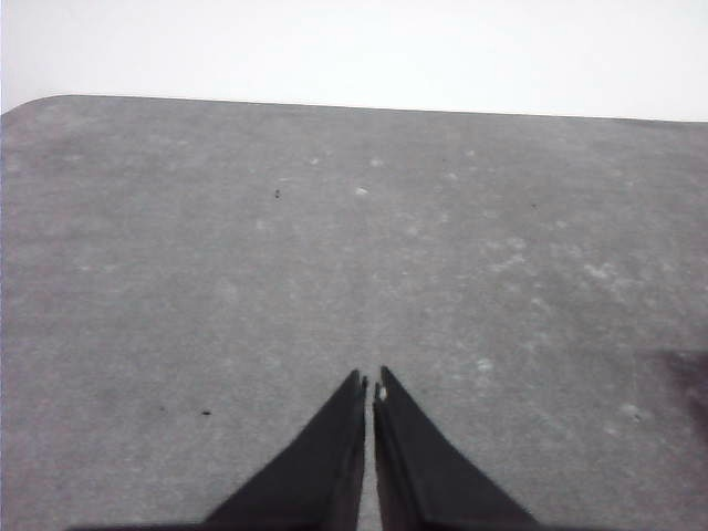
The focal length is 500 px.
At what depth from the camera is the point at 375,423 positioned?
10.6 centimetres

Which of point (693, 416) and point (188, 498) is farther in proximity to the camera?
point (693, 416)

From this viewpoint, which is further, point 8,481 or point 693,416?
point 693,416

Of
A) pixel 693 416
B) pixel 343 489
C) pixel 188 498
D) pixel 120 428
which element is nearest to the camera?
pixel 343 489

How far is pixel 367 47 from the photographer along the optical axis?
0.650m

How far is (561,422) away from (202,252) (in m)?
0.264

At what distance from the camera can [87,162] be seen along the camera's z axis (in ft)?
1.627

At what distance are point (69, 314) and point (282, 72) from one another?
46.2 cm

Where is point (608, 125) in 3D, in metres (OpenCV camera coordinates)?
(0.327, -0.190, 0.687)

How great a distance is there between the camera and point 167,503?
0.211 metres

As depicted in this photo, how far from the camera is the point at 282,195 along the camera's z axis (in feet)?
1.508

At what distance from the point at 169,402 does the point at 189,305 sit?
0.079 metres

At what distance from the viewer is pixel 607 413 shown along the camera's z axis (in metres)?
0.265

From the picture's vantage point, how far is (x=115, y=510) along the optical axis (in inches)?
8.16

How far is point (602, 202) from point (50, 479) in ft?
1.548

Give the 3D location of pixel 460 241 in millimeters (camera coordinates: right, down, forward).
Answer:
(75, -19, 406)

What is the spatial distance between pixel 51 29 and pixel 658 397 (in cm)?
75.4

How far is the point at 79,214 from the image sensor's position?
0.408 m

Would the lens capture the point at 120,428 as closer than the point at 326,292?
Yes

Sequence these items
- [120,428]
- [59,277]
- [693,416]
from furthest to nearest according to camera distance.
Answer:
[59,277] > [693,416] > [120,428]

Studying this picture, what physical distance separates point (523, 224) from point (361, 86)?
0.346m

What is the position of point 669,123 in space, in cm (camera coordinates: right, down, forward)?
(42.5, -20.0, 71.2)

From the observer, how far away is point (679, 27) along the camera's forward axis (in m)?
0.642
